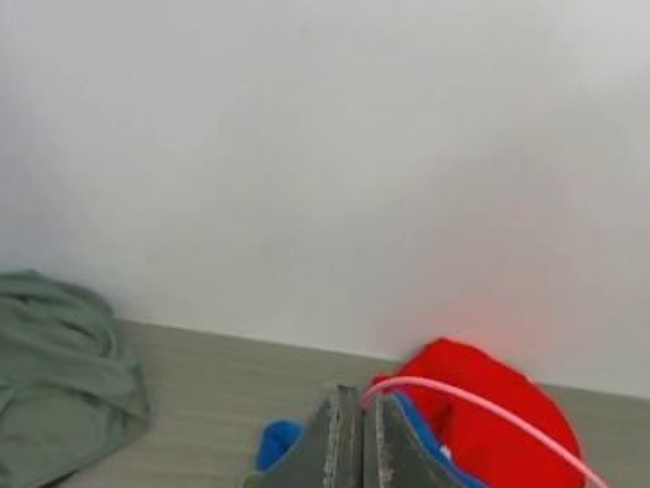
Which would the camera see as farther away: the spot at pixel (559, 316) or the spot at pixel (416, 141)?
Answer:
The spot at pixel (559, 316) is further away.
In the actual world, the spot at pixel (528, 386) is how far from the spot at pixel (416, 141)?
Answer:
Around 32.7 centimetres, point to point.
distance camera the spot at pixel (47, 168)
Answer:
The spot at pixel (47, 168) sits about 69.5 centimetres away.
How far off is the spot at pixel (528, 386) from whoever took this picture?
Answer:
78.1 centimetres, roughly.
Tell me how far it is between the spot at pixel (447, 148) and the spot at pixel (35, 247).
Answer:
Looks like 44.1 centimetres.
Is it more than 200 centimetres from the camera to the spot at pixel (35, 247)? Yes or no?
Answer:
No
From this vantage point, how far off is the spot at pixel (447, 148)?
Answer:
Close to 63.8 centimetres.
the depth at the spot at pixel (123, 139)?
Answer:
That's 66.4 centimetres.
